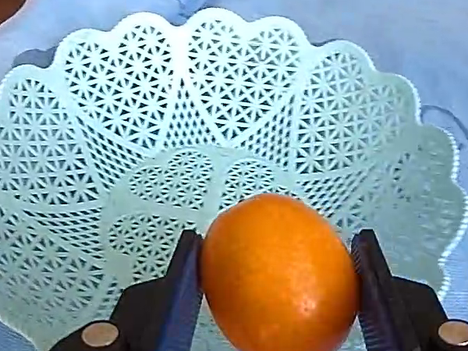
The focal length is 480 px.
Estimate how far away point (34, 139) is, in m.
0.210
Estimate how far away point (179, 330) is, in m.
0.087
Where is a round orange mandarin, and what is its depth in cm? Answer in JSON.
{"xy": [280, 281], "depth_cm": 9.9}
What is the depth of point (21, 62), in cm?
24.0
